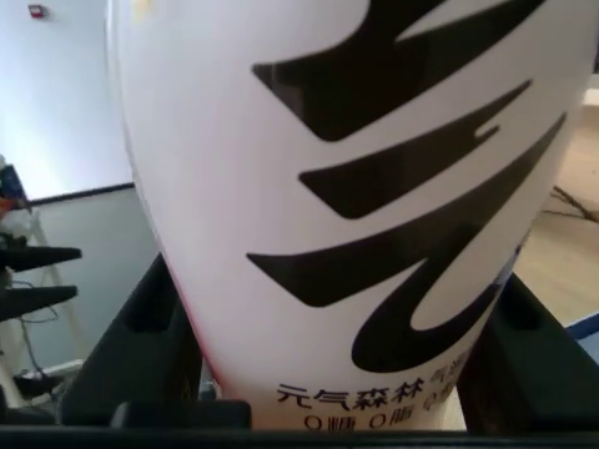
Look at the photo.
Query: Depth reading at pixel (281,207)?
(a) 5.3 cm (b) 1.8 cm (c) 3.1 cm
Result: (a) 5.3 cm
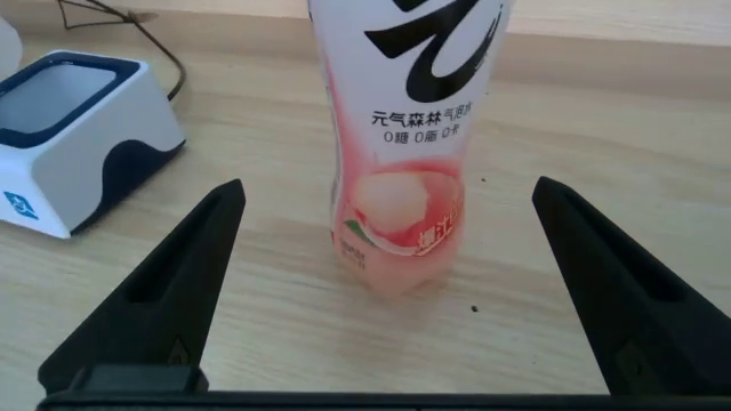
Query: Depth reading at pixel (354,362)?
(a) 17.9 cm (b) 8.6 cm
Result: (a) 17.9 cm
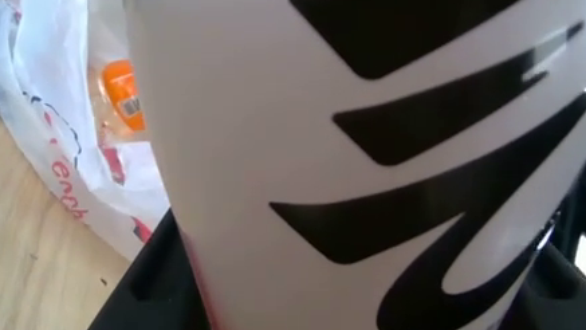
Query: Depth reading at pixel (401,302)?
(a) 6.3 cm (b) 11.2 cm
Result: (a) 6.3 cm
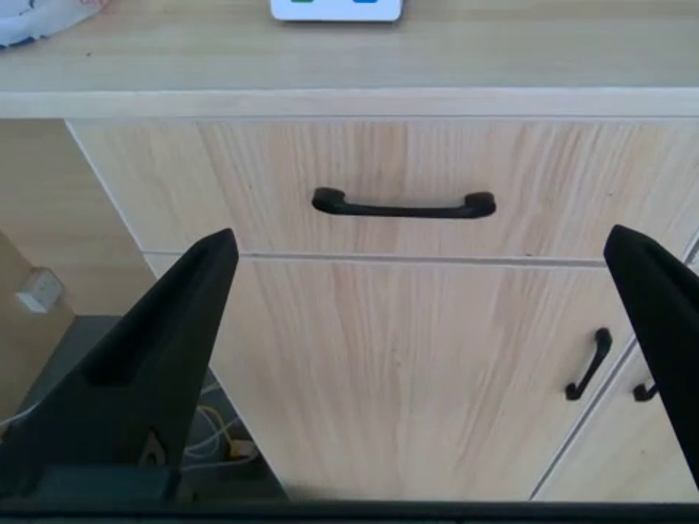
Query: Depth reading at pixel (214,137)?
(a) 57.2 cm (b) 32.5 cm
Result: (b) 32.5 cm
